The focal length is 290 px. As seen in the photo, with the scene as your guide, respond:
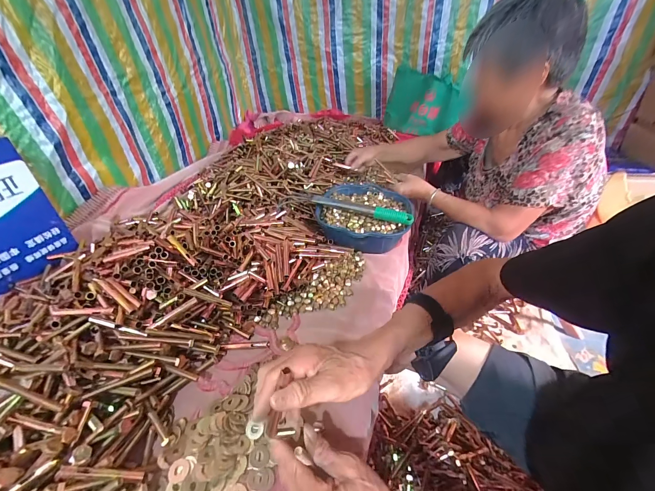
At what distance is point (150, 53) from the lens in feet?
3.181

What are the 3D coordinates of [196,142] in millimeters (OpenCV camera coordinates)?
(-577, -456, 1263)

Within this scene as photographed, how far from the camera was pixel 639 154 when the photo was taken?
119.9 centimetres

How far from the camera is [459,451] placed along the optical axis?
2.100ft

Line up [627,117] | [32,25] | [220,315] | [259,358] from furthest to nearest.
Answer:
[627,117], [32,25], [220,315], [259,358]

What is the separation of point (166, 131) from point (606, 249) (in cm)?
127.0

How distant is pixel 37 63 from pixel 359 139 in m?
0.998

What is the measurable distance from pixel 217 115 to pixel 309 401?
1.361 meters

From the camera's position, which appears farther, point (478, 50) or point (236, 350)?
point (478, 50)

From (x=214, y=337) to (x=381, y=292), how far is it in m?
0.328

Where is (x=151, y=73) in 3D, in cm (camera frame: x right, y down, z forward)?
(-60.6, -59.3, 98.8)

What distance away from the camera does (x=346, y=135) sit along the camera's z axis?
1201mm

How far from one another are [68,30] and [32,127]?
0.919 feet

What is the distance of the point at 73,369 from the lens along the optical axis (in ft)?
1.279

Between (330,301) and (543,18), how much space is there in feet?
2.304

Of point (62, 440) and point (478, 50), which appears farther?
point (478, 50)

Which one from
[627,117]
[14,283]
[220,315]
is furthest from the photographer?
[627,117]

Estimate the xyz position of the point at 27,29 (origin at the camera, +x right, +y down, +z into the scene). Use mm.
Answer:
(-729, -524, 695)

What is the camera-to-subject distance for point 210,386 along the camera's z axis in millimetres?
449

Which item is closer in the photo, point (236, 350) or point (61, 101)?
point (236, 350)

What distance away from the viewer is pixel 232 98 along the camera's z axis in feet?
4.614

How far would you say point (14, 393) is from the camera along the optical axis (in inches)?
14.04

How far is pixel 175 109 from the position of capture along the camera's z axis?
3.612ft
